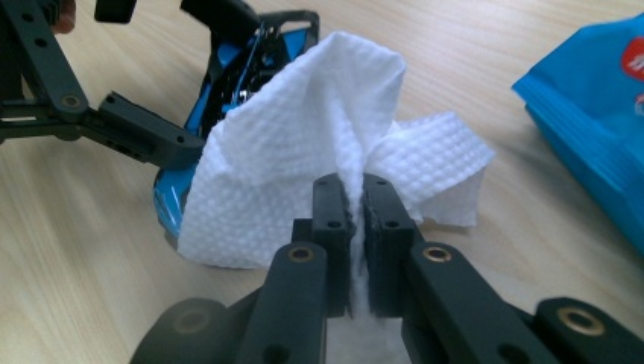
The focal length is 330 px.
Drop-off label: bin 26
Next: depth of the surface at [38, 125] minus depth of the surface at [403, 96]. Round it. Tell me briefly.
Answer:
Roughly -8 centimeters.
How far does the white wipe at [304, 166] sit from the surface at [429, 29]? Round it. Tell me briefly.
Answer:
Approximately 18 centimeters.
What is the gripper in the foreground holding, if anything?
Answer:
It is pinching a white, textured wipe between its black jaws.
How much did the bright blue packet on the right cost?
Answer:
I can't tell its price from the photo.
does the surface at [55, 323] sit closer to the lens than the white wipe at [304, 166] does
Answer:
no
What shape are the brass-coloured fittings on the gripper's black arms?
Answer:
They are round, like small rings.
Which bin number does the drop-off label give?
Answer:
Bin 26
